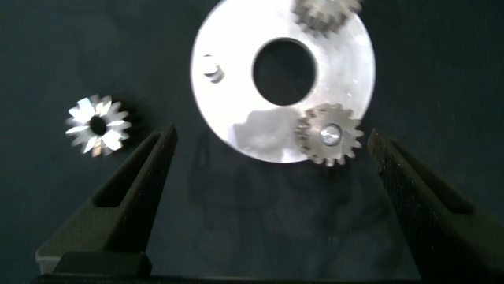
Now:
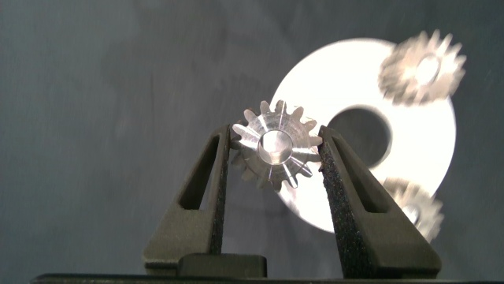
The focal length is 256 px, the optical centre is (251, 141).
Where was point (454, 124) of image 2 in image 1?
[376, 48]
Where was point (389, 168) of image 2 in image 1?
[318, 96]
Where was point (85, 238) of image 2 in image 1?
[29, 202]
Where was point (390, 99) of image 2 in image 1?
[310, 27]
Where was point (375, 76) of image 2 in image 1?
[292, 7]
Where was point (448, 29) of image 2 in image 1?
out of view
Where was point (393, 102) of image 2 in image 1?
[313, 30]
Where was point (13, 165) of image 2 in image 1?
out of view
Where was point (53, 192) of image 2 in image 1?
out of view
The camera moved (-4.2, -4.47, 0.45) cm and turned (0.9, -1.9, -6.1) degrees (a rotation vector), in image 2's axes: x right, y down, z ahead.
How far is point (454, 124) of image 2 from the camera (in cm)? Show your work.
Same point in image 1: (376, 48)
Lens distortion: small
With the camera's turn undone = (376, 48) rotated by (-0.9, 1.9, 6.1) degrees = (395, 65)
Disparity in x = 395 - 454 = -59 px
Pixels from centre = 395 - 251 = 144 px
Depth = (focal length * move right - pixels from centre * move ahead) / disparity = (256 * (-4.2) - 144 * 0.45) / (-59) = (-1075.2 - 64.8) / (-59) = -1140 / (-59) = 19.3 cm
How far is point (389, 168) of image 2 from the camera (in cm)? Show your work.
Same point in image 1: (318, 96)
Lens distortion: small
With the camera's turn undone = (318, 96) rotated by (-0.9, 1.9, 6.1) degrees = (331, 108)
Disparity in y = 108 - 168 = -60 px
Pixels from centre = 108 - 141 = -33 px
Depth = (focal length * move down - pixels from centre * move ahead) / disparity = (256 * (-4.47) - (-33) * 0.45) / (-60) = (-1144.32 - (-14.85)) / (-60) = -1129.47 / (-60) = 18.8 cm
